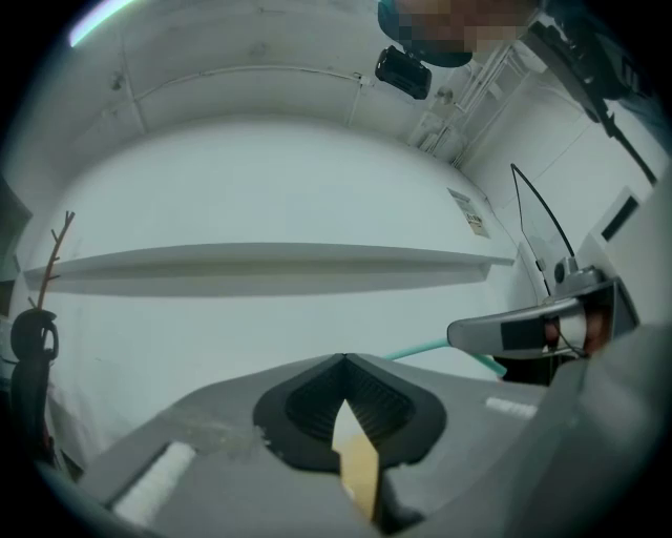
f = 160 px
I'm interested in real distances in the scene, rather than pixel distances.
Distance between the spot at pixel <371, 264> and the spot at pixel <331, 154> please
approximately 739mm
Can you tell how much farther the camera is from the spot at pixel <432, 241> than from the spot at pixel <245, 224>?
approximately 221mm
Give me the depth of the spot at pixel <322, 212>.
approximately 634mm
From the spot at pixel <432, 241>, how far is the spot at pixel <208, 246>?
approximately 989mm
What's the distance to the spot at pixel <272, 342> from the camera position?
approximately 523mm
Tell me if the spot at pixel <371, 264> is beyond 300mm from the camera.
yes
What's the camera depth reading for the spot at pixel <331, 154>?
approximately 875mm
